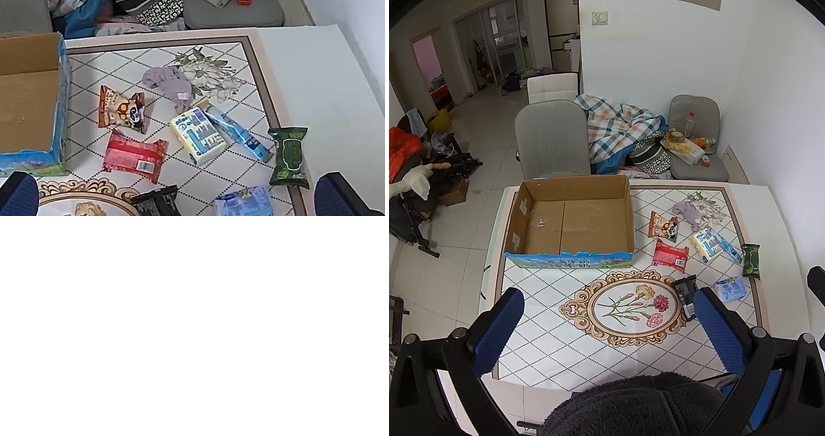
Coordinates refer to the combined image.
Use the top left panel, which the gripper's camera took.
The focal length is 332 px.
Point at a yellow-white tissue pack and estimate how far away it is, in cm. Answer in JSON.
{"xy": [197, 135], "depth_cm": 56.5}
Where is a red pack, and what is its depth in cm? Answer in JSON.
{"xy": [134, 157], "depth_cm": 55.1}
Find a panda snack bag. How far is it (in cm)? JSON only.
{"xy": [121, 109], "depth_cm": 59.1}
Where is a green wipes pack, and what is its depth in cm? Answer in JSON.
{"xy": [289, 157], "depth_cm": 54.8}
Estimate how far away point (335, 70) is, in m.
0.732
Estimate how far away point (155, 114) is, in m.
0.633
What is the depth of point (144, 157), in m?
0.553
